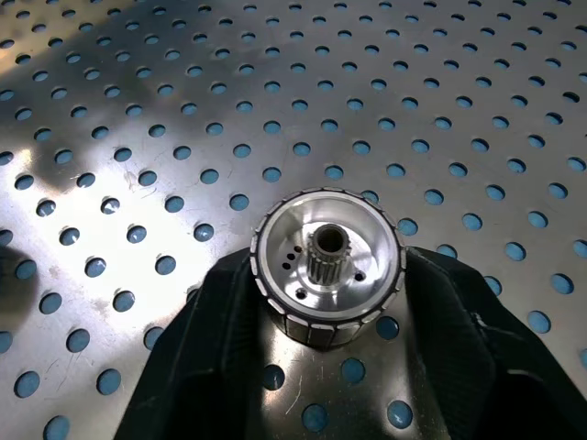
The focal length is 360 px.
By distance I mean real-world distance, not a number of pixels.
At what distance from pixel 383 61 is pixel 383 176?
61mm

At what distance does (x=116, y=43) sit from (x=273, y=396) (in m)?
0.166

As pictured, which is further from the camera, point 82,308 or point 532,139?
point 532,139

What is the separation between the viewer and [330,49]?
15.8cm

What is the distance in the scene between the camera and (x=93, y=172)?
0.129 m

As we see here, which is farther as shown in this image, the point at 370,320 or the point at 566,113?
the point at 566,113

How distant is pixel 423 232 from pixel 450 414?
0.057 m

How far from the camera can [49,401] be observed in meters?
0.093

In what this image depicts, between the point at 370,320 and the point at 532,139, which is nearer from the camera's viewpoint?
the point at 370,320

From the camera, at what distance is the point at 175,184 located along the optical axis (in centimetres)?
12.5

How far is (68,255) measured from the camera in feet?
0.371

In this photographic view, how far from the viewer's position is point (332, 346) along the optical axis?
0.314 ft

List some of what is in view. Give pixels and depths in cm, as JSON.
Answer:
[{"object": "metal rollers", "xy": [326, 265], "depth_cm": 8.4}]

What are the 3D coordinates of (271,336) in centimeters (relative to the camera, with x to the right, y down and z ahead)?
(-0.5, 3.2, 10.0)

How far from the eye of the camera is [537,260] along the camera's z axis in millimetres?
111

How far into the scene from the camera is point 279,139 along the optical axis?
0.134m

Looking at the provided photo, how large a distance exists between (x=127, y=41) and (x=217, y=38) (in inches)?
1.69

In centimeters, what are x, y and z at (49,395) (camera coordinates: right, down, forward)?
(-6.3, 4.6, 9.4)
